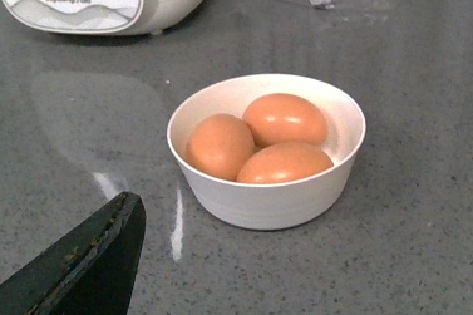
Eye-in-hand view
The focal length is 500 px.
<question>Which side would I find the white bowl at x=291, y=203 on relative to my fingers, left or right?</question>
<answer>Left.</answer>
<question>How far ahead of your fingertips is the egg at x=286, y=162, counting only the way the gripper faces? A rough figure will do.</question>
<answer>~15 centimetres.</answer>
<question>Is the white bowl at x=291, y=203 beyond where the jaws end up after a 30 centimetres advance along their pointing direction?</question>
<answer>No.</answer>
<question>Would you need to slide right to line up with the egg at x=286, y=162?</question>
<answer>No.</answer>
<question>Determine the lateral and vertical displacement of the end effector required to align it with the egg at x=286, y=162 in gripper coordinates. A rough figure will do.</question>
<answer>The in-plane displacement from the gripper axis to the egg at x=286, y=162 amounts to 1 centimetre left and 10 centimetres down.</answer>
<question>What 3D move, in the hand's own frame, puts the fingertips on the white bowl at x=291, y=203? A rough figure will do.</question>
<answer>1 centimetre left, then 12 centimetres down, then 13 centimetres forward.</answer>
